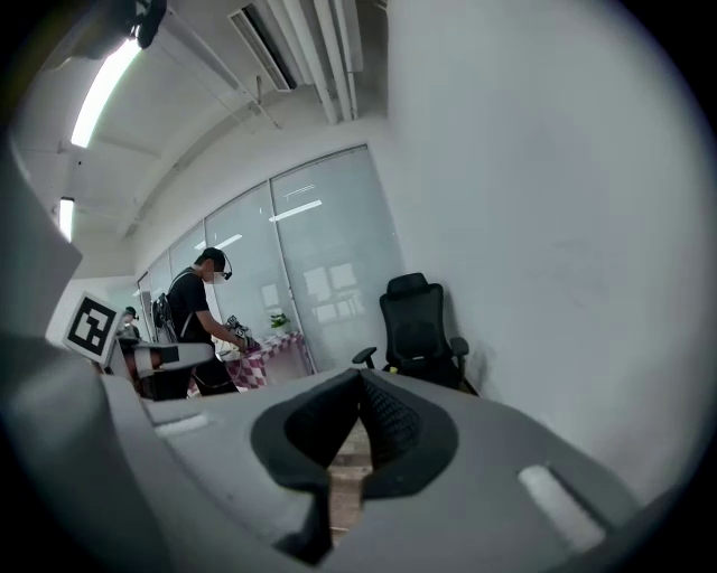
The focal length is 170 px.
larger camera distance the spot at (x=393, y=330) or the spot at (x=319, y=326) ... The spot at (x=319, y=326)
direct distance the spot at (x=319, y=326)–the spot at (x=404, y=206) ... 4 feet
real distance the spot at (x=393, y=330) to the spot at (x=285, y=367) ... 4 feet
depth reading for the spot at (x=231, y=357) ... 3 feet
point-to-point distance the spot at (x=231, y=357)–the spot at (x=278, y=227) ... 4 feet
